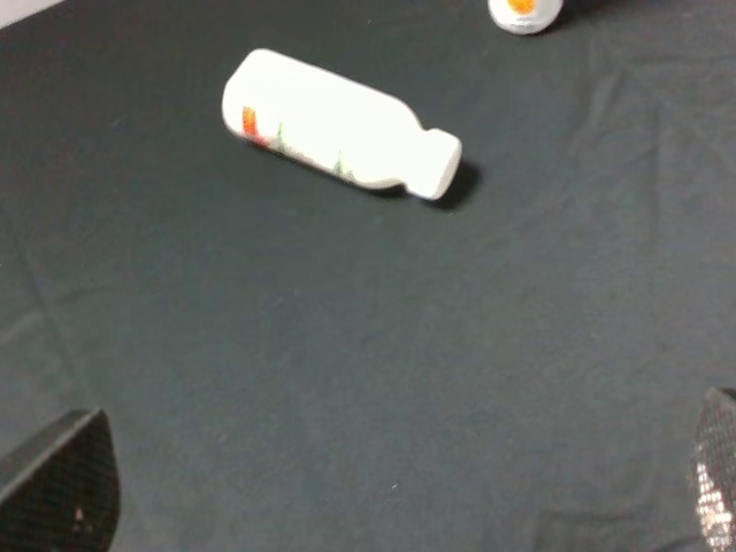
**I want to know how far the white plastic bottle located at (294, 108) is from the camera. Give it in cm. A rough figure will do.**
~44cm.

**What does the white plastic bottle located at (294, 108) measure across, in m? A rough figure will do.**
~0.06m.

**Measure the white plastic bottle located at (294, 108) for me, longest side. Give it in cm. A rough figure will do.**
~15cm.

